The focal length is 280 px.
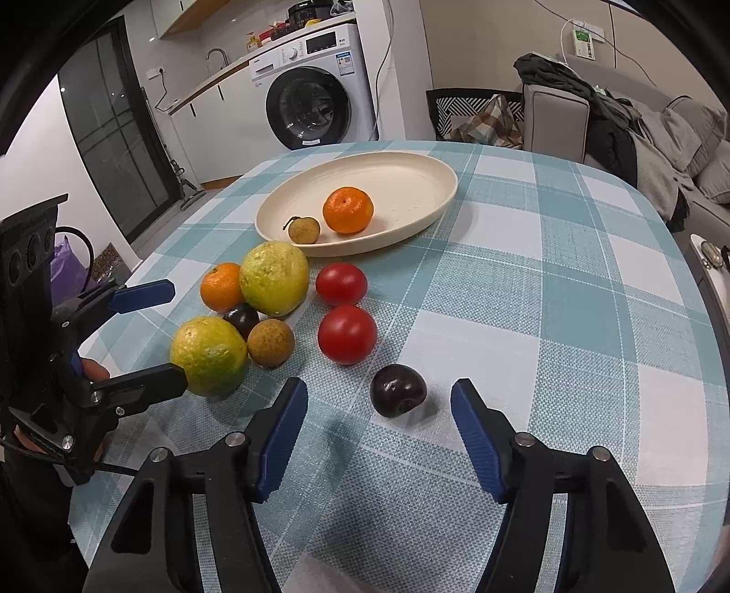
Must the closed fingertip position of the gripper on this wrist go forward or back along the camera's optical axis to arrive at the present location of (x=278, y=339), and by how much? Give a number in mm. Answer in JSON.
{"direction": "forward", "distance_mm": 25}

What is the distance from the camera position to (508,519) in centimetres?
4.5

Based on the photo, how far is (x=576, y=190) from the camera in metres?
0.258

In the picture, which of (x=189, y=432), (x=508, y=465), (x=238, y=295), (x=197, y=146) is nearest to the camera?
(x=508, y=465)

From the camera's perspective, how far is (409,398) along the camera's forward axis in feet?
0.409

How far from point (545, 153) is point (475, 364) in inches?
40.33

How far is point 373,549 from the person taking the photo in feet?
0.308

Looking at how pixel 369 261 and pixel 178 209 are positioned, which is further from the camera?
pixel 178 209

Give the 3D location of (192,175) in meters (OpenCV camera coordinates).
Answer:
(-1.833, -1.371, 2.069)

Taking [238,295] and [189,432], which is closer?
[189,432]

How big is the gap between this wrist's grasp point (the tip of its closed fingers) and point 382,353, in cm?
3.6

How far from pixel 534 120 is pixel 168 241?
42.95 inches

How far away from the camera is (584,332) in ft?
0.475

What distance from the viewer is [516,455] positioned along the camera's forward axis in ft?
0.220

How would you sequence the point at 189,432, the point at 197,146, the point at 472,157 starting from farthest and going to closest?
the point at 197,146, the point at 472,157, the point at 189,432

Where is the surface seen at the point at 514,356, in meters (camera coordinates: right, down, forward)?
(0.079, 0.024, 0.146)

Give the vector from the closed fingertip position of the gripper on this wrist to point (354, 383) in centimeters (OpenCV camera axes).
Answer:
(-1.4, 0.2, 2.4)

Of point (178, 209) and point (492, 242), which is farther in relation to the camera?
point (178, 209)

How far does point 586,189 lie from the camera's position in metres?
0.259

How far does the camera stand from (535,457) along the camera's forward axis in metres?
0.063

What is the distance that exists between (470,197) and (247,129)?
2.018m

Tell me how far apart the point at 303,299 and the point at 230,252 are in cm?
13.3

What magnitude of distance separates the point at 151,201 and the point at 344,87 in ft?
6.622

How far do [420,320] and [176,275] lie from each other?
280 millimetres

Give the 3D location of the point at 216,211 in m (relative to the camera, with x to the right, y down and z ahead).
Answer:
(-0.244, -0.156, 0.354)

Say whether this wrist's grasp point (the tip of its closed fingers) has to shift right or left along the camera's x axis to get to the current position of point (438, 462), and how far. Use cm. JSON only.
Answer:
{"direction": "right", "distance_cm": 2.8}

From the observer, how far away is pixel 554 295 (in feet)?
0.549
